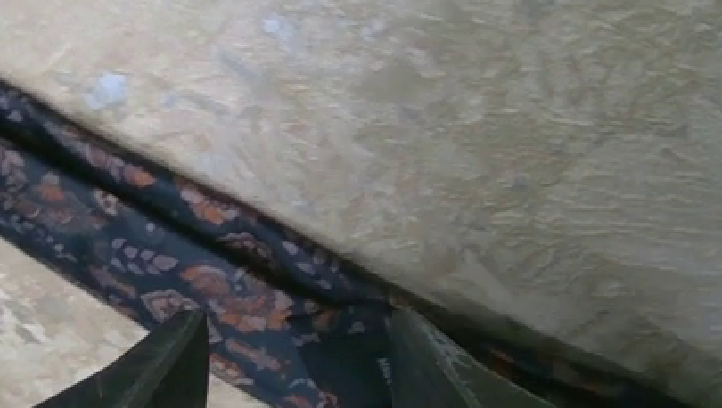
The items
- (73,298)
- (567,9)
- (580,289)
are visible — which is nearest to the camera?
(567,9)

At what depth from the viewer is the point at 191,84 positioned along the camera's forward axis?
0.163m

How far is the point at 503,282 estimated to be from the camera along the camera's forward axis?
160mm

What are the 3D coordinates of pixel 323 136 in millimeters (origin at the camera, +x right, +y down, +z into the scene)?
(-8, -14, 157)

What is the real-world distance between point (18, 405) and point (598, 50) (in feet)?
0.775

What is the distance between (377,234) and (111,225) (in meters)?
0.072

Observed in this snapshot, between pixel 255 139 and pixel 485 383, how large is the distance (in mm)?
80

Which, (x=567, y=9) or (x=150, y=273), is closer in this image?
(x=567, y=9)

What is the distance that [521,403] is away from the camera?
0.322 feet

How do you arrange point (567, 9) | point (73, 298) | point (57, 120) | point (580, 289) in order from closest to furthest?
point (567, 9)
point (580, 289)
point (57, 120)
point (73, 298)

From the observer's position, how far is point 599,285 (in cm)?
15.1

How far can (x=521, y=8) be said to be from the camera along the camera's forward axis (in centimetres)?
12.7

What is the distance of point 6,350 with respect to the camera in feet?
0.837

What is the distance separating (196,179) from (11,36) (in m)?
0.056

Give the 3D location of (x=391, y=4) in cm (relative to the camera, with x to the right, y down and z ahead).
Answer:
(0.5, -3.5, 13.6)

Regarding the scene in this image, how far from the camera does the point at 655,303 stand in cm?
14.9

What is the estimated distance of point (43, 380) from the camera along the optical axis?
0.835 feet

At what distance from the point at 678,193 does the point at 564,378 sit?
5.0cm

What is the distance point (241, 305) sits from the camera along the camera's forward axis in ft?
0.623

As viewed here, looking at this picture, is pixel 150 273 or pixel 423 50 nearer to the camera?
pixel 423 50

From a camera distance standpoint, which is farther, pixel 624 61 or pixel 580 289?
pixel 580 289

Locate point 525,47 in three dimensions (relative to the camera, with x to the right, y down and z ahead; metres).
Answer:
(0.027, -0.027, 0.131)

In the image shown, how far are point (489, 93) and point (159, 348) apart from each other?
0.231 feet
